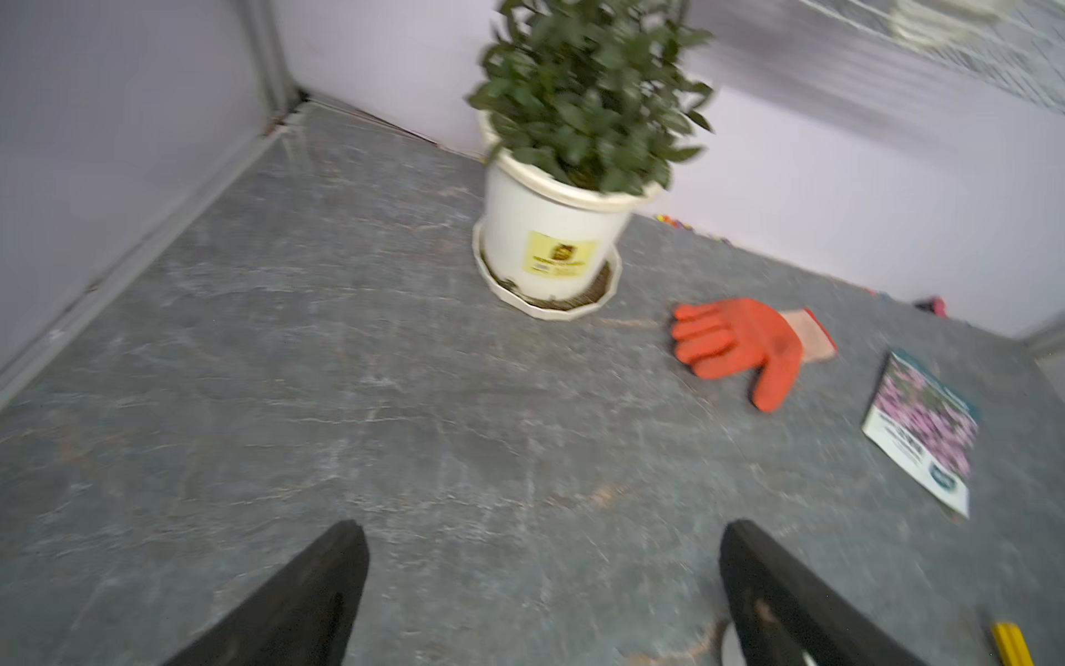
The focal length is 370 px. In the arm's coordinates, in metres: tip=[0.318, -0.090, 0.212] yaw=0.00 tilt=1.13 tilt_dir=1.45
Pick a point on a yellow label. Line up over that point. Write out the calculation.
Yellow label: pixel (556, 257)
Where the gripper would land: (458, 597)
Error right in the image ≈ 0.051 m
Error up in the image ≈ 0.238 m
Image right, in the arm's axes = (cos(yaw), sin(yaw)) = (cos(0.00), sin(0.00)) = (1.000, 0.000)
Image up, in the arm's axes = (-sin(yaw), cos(yaw)) = (0.000, 1.000)
Move = error right × image right + error up × image up = 0.051 × (1.000, 0.000) + 0.238 × (0.000, 1.000) = (0.051, 0.238) m
Target = tip + move = (0.318, -0.090) + (0.051, 0.238) = (0.369, 0.148) m
Distance to move = √(0.051² + 0.238²) = 0.243 m
Lined up before moving (within 0.02 m)? 0.243 ≥ 0.02, so no
